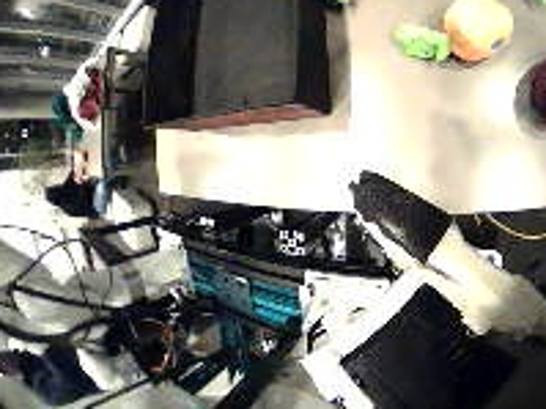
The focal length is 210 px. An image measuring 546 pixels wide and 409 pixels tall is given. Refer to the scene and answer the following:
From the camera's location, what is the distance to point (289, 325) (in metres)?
0.387

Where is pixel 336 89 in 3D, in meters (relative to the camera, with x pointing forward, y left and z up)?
(0.296, -0.104, 0.188)

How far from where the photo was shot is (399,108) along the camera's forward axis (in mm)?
252

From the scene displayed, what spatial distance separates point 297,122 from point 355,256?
543 mm

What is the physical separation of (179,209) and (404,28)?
2.036 meters

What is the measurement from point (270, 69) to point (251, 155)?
7.06 inches

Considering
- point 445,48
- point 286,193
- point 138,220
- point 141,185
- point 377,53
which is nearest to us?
point 445,48

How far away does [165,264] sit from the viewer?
1.700 feet

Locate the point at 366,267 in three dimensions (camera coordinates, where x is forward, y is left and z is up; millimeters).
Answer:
(324, -151, -110)

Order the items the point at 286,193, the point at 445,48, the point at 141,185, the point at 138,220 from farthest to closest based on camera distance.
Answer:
the point at 141,185
the point at 138,220
the point at 286,193
the point at 445,48

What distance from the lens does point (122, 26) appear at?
1.647 meters

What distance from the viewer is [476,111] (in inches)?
7.42

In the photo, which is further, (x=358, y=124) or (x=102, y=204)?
(x=102, y=204)

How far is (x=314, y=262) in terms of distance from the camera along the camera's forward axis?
374 millimetres

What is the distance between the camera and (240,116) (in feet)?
0.961

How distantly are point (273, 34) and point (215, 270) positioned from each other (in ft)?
1.737

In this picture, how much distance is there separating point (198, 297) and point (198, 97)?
54.5 cm

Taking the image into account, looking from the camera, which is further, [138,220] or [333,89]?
[138,220]

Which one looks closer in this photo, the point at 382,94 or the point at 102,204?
the point at 382,94

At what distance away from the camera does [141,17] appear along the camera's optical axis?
4.339 ft

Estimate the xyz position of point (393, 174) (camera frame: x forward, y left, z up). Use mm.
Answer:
(284, -184, 40)

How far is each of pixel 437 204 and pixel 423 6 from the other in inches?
12.61

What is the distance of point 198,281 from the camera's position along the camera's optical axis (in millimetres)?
545
